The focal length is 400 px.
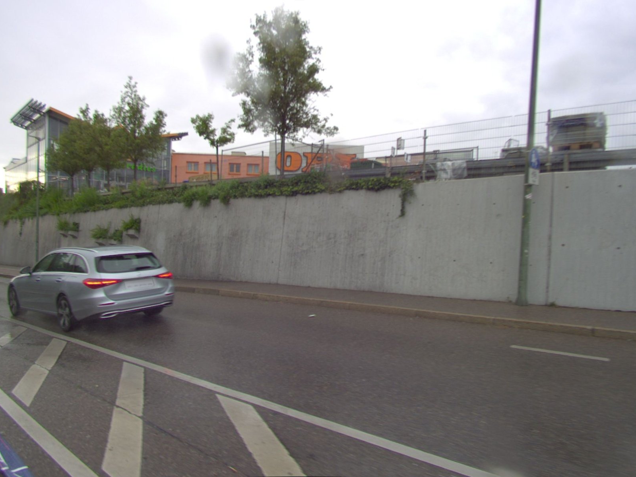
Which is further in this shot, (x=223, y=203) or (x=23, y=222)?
(x=23, y=222)

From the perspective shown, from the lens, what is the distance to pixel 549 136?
8.00m

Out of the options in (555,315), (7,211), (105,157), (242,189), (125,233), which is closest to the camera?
(555,315)

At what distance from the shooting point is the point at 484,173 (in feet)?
28.0

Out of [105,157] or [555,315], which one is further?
[105,157]

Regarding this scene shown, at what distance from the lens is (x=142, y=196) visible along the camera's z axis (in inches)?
682

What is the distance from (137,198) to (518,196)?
15.3 m

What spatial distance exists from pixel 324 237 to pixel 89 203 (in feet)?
52.1

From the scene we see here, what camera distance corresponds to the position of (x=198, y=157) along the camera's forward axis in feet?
146

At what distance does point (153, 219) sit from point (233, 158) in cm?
2988

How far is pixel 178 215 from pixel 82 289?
892 centimetres

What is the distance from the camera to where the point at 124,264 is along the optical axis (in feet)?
19.5

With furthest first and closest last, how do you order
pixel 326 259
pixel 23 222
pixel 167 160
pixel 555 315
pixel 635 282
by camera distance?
pixel 167 160
pixel 23 222
pixel 326 259
pixel 555 315
pixel 635 282

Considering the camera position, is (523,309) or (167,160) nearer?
(523,309)

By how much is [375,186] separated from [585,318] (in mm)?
5034

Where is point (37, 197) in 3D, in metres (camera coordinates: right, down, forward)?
(-21.93, -3.10, 30.14)

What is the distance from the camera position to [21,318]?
7.93 metres

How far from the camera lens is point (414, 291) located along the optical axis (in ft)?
30.2

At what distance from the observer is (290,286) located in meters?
11.1

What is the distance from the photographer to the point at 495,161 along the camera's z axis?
904cm

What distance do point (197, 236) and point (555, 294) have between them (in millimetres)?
10924

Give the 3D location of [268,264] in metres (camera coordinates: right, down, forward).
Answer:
(-1.51, 0.77, 11.85)

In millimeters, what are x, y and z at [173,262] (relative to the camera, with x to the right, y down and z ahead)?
(-2324, 371, 6280)
